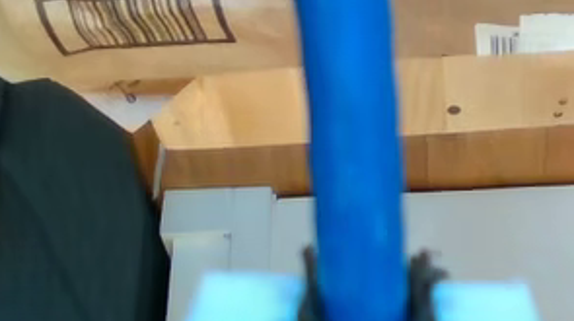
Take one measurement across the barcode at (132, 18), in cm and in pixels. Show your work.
Physical span ≈ 7.3 cm
Opposite edges: (44, 25), (222, 11)
Apparent span = sqrt((222 - 44)^2 + (25 - 11)^2) = 179 px
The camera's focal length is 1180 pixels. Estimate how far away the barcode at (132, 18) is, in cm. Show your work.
Distance = focal length * physical span / apparent span = 1180 * 7.3 / 179 = 48.1 cm
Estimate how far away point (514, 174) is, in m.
2.129
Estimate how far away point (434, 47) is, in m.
0.516
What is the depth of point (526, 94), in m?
0.687
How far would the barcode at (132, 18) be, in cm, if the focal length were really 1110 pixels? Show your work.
Distance = focal length * physical span / apparent span = 1110 * 7.3 / 179 = 45.3 cm
